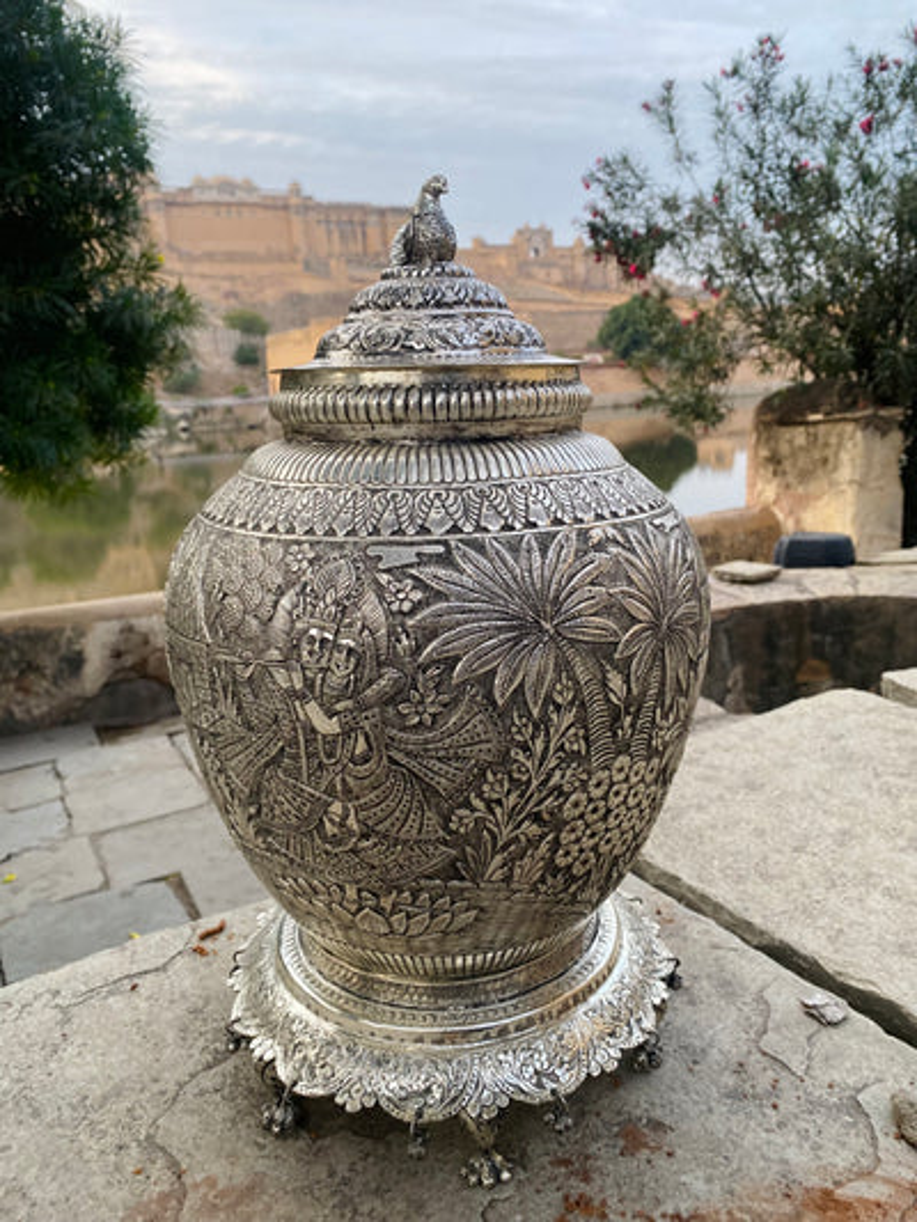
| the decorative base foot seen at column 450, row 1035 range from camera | 0.637 m. |
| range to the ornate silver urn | 0.549 m. |
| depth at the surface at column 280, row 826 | 0.596 m. |
